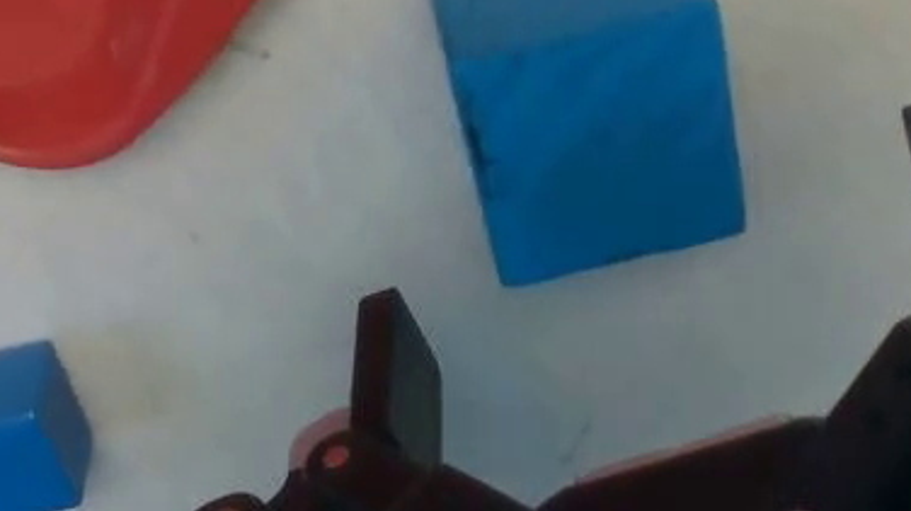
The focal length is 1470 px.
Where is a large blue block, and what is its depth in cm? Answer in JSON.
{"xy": [580, 35], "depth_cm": 25.8}
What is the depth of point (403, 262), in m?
0.337
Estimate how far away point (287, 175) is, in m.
0.321
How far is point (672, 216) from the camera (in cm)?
28.0
